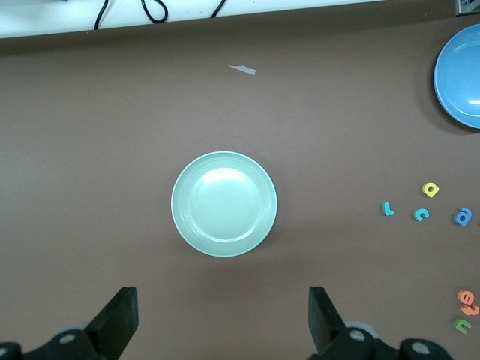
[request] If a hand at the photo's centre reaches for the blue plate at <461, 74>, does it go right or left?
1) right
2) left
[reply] 1
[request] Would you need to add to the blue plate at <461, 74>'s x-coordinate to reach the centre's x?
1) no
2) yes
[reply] 1
